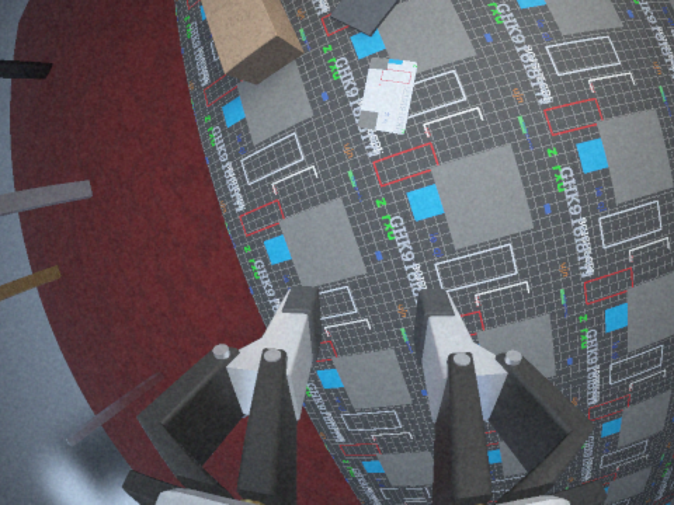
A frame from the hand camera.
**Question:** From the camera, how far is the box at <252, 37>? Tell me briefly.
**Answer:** 29.3 cm, roughly.

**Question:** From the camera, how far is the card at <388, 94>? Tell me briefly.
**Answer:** 32.2 cm, roughly.

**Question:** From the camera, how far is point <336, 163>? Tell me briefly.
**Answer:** 36.4 cm, roughly.

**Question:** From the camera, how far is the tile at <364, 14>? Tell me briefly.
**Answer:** 30.0 cm, roughly.

